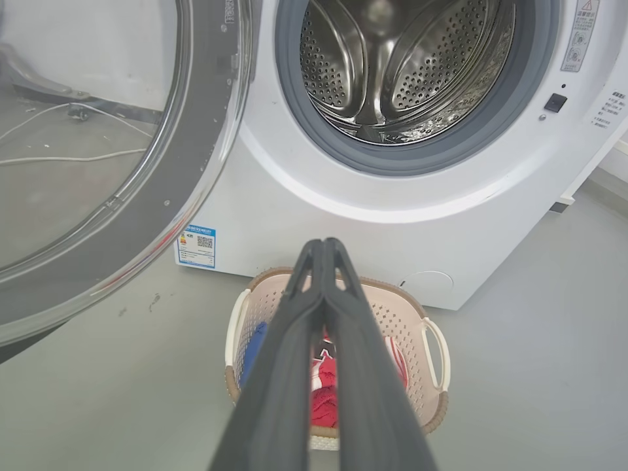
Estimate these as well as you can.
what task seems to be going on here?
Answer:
loading or unloading laundry
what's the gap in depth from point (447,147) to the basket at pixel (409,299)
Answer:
About 3.1 inches
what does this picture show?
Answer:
a gray gripper hovers over a beige basket with red, white and blue cloth items in it, in front of a white front-loading washing machine with its door open.
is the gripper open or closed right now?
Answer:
the gripper looks closed, with its finger tips together.
